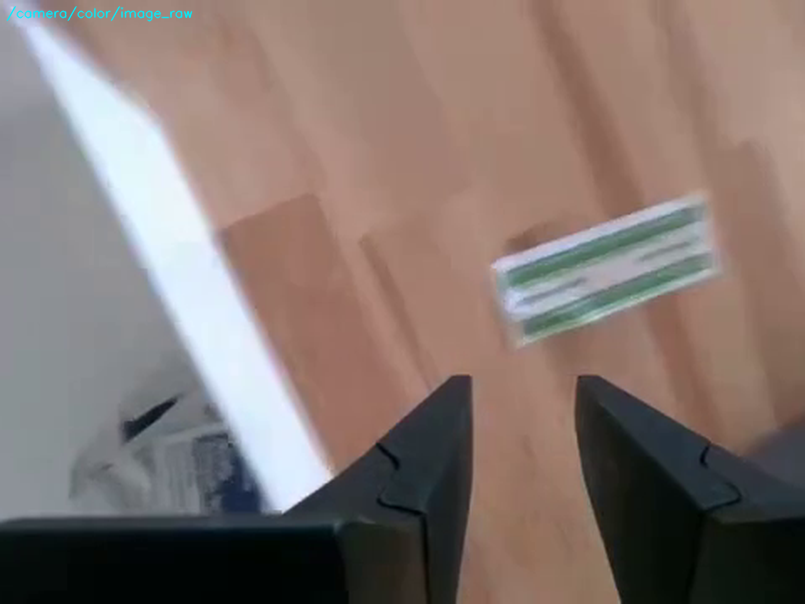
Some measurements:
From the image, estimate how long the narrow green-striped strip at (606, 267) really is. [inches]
About 3.7 in
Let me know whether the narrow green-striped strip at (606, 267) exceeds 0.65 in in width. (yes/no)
Yes
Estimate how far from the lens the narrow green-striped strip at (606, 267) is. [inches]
About 8.6 in
